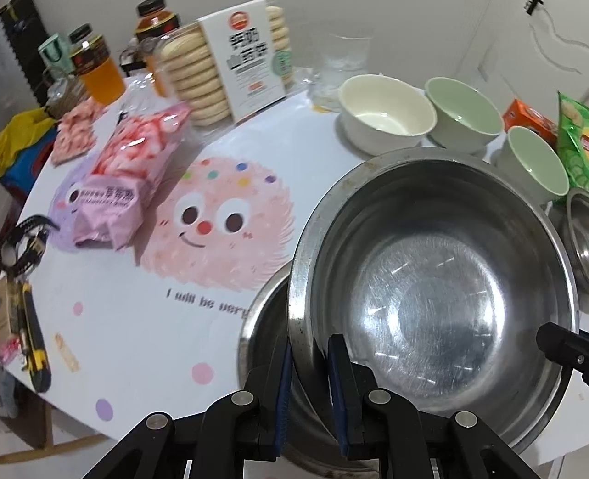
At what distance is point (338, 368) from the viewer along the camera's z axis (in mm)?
90

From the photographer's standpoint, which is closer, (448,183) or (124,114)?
(448,183)

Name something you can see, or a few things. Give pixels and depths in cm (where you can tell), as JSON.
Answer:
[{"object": "glass", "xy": [346, 59]}, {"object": "biscuit pack", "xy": [236, 64], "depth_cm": 28.2}, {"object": "large steel bowl", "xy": [429, 307], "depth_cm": 16.4}, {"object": "utility knife", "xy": [30, 316]}, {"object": "round table", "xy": [135, 330], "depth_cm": 24.0}]

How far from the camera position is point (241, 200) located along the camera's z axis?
0.30m

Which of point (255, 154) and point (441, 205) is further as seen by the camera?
point (255, 154)

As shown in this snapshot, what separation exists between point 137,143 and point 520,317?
1.184ft

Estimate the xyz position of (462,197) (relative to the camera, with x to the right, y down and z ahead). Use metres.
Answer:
(0.109, -0.031, 0.162)

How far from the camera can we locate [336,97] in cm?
33.5

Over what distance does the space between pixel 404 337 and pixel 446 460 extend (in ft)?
0.35

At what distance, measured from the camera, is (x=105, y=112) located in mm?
380

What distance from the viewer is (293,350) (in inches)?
4.34

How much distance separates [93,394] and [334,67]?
17.97 inches

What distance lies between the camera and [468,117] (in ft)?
1.12

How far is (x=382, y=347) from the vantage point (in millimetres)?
155

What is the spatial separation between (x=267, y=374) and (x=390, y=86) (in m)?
0.36

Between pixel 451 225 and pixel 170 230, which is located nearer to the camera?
pixel 451 225

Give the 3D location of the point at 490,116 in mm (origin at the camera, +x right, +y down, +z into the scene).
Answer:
(271, -185, 305)

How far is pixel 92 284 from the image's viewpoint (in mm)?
259
